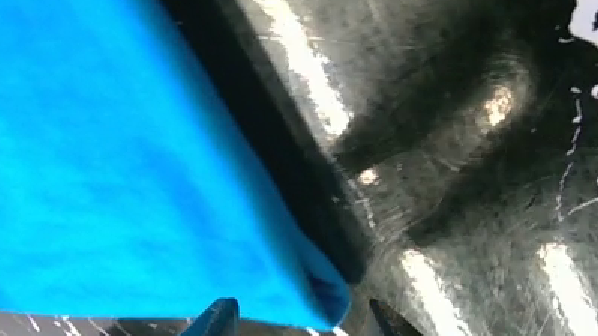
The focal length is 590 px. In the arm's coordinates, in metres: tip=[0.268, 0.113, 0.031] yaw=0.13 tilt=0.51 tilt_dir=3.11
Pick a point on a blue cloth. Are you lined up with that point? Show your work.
Blue cloth: at (26, 123)
Going straight down, the gripper lands at: (333, 265)
Error right in the image ≈ -0.086 m
Error up in the image ≈ 0.029 m
Image right, in the arm's axes = (cos(yaw), sin(yaw)) = (cos(0.13), sin(0.13)) = (0.992, 0.130)
Image up, in the arm's axes = (-sin(yaw), cos(yaw)) = (-0.130, 0.992)
Move = error right · image right + error up · image up = -0.086 · (0.992, 0.130) + 0.029 · (-0.130, 0.992) = (-0.089, 0.018) m
Target = tip + move = (0.268, 0.113) + (-0.089, 0.018) = (0.179, 0.131) m
Distance to move = √((-0.089)² + 0.018²) = 0.091 m
Lined up (within 0.02 m)? 0.091 ≥ 0.02, so no
